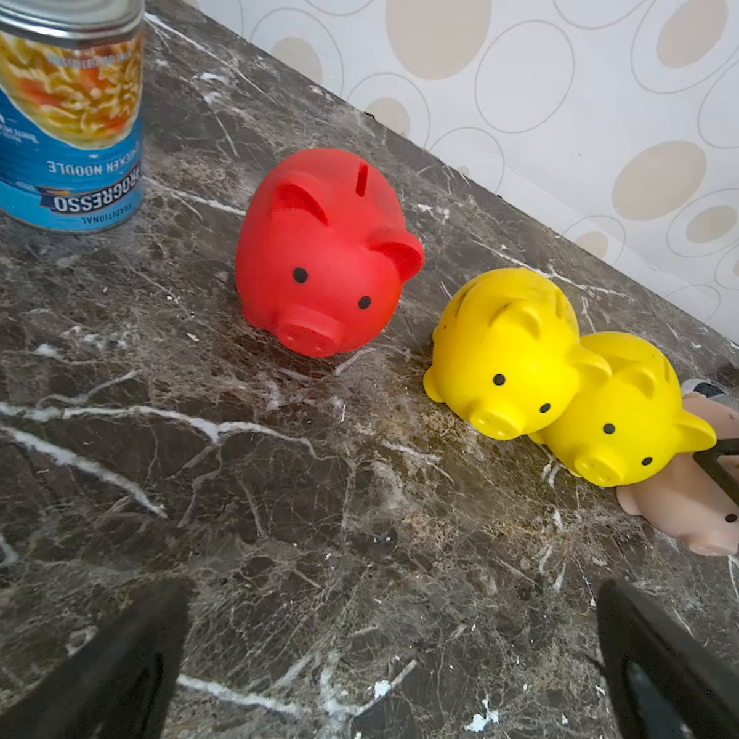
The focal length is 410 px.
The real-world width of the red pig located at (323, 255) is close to 93 millimetres.
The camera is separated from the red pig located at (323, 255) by 208 millimetres.
